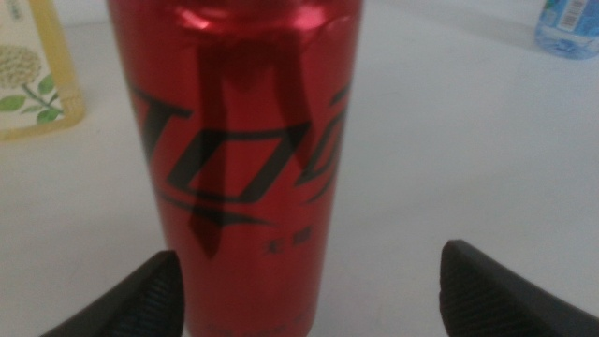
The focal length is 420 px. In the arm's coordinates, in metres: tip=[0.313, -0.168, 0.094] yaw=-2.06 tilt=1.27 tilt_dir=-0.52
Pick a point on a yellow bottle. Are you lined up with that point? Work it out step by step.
Yellow bottle: pixel (34, 76)
Going straight down, the gripper lands: below the image
Offset right in the image ≈ -0.158 m
Offset up in the image ≈ 0.158 m
Image right, in the arm's axes = (cos(yaw), sin(yaw)) = (cos(-2.06), sin(-2.06)) = (-0.470, -0.883)
Image up, in the arm's axes = (-sin(yaw), cos(yaw)) = (0.883, -0.470)
Move = offset right × image right + offset up × image up = -0.158 × (-0.470, -0.883) + 0.158 × (0.883, -0.470) = (0.214, 0.065) m
Goal = tip + move = (0.313, -0.168) + (0.214, 0.065) = (0.527, -0.103) m
Length of the move = √(0.214² + 0.065²) = 0.224 m
Lined up (within 0.02 m)? 0.224 ≥ 0.02, so no
